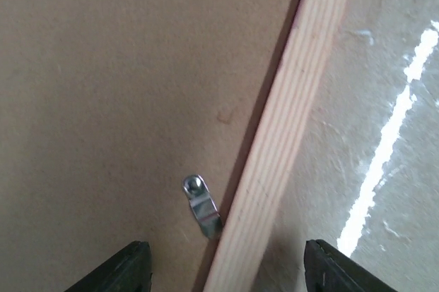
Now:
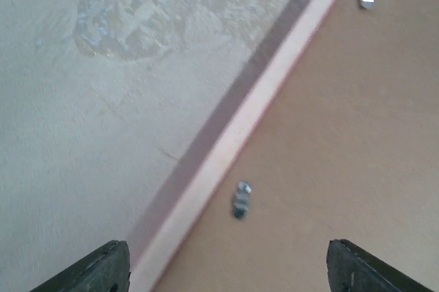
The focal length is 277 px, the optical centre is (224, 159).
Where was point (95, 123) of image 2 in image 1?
out of view
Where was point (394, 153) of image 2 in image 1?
out of view
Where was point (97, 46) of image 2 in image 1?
out of view
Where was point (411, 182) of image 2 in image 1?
out of view
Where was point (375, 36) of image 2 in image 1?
out of view
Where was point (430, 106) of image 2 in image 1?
out of view
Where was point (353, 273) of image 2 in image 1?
on the gripper
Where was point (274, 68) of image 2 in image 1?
out of view
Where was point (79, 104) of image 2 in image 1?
out of view
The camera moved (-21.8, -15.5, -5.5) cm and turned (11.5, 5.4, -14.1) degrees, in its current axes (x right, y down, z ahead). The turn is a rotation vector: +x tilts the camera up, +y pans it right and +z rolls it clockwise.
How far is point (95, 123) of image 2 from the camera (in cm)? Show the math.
Match in image 1: out of view, so can't triangulate
Depth ≈ 18.5 cm
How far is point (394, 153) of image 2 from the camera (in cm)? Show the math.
Match in image 1: out of view, so can't triangulate
Depth ≈ 18.5 cm
